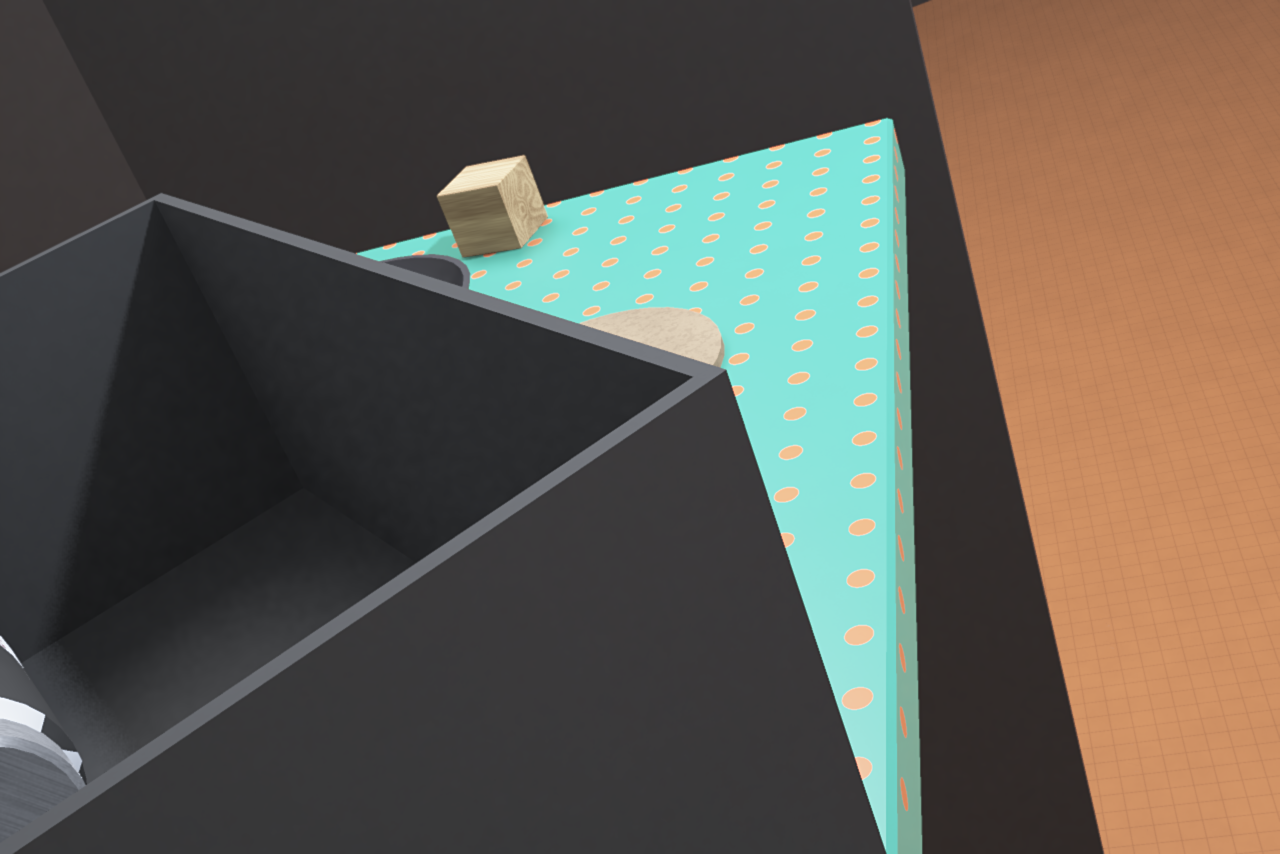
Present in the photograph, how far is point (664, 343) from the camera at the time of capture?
1.726ft

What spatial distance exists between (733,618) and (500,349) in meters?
0.08

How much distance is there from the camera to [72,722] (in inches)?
17.09

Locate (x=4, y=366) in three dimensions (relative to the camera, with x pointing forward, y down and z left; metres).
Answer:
(0.452, -0.019, 0.202)

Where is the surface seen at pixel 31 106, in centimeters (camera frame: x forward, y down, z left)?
(372.7, -84.0, 159.6)

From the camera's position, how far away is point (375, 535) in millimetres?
473

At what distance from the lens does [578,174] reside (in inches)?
36.38

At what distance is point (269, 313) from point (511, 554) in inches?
9.25

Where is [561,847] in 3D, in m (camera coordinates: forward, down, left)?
(0.239, 0.071, 0.013)

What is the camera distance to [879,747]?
0.32m

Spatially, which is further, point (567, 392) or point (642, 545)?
point (567, 392)

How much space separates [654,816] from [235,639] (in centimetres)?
23.4

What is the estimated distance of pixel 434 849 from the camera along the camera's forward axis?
22.4 cm

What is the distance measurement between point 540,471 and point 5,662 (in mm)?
170

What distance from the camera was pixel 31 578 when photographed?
0.47 metres

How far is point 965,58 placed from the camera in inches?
138.80

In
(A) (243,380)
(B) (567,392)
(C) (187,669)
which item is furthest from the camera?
(A) (243,380)

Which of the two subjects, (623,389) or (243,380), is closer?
(623,389)

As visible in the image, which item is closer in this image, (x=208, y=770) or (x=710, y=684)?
(x=208, y=770)

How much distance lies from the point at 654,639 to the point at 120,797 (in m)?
0.09

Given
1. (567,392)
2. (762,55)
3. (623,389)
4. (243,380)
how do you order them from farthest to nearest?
(762,55) → (243,380) → (567,392) → (623,389)

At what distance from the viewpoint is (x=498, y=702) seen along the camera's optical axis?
0.23 meters

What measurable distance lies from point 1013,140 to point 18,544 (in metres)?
2.78
